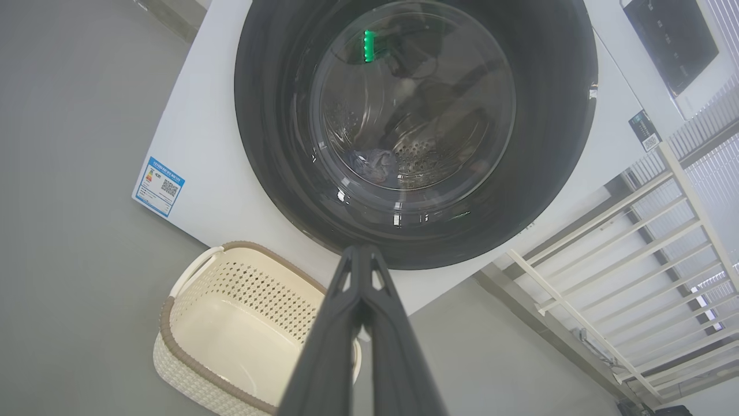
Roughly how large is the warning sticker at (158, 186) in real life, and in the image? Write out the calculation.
Actual size ≈ 6.9 cm
Edge pixels: (141, 178), (177, 196)
Size in pixels = sqrt((177 - 141)^2 + (196 - 178)^2) = 40 px
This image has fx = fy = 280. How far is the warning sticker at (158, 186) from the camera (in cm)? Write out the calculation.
Distance = focal length * actual size / size in pixels = 280 * 6.9 / 40 = 48.3 cm
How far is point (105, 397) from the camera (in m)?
0.319
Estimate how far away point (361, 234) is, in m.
0.452
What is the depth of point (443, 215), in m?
0.443
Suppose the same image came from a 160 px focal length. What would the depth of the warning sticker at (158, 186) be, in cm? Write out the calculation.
Distance = focal length * actual size / size in pixels = 160 * 6.9 / 40 = 27.6 cm
